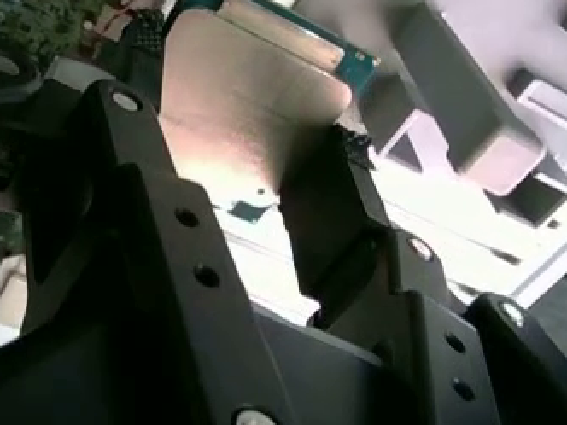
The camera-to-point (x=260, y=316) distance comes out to 3.4 in.
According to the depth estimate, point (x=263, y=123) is 5.9 in from the camera.
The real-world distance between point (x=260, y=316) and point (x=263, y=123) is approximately 2.7 in.
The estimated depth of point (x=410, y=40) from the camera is 15.4 in.
